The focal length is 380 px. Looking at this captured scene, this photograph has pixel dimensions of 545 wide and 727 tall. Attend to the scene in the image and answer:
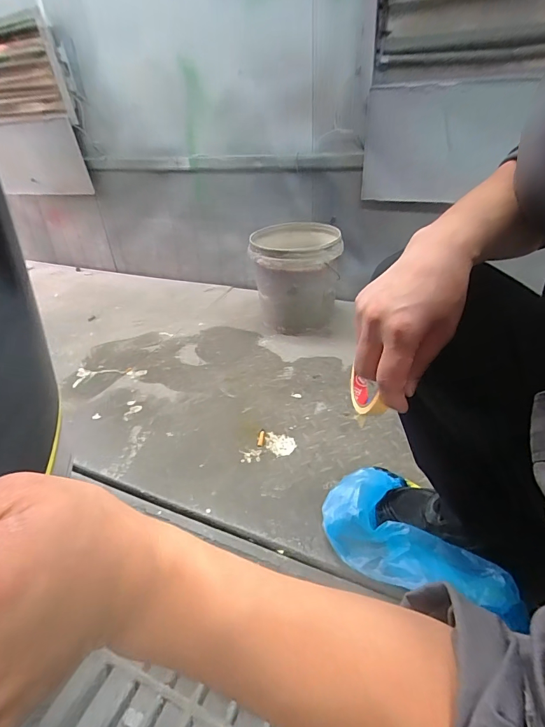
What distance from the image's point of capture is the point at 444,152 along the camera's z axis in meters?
0.96

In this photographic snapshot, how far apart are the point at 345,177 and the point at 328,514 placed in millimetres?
998

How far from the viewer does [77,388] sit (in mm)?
1005

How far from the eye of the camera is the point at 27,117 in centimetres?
146.8

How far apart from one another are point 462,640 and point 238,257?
136.5 centimetres

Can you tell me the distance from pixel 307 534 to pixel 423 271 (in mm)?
460

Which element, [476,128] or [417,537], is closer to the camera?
[417,537]

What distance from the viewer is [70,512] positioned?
0.15m

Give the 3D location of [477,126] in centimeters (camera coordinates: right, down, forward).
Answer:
(50.4, -58.2, 93.0)

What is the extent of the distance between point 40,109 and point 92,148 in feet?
0.82

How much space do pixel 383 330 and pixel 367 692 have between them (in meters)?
0.23

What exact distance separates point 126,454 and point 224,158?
95.5 centimetres

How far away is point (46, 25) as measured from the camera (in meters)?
1.27

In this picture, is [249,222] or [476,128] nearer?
[476,128]

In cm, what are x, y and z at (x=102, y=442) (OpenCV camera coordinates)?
(-35.9, 16.6, 80.2)

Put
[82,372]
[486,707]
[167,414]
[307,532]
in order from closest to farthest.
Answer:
1. [486,707]
2. [307,532]
3. [167,414]
4. [82,372]

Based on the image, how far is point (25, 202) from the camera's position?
1.69 meters

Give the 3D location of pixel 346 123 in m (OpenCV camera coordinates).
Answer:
(0.207, -0.675, 1.068)

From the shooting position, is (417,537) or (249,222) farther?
(249,222)

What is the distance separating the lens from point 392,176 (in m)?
0.99

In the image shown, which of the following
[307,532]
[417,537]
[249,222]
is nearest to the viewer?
[417,537]

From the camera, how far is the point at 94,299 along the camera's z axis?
1.47 meters

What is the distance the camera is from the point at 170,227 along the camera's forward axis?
152.4 cm
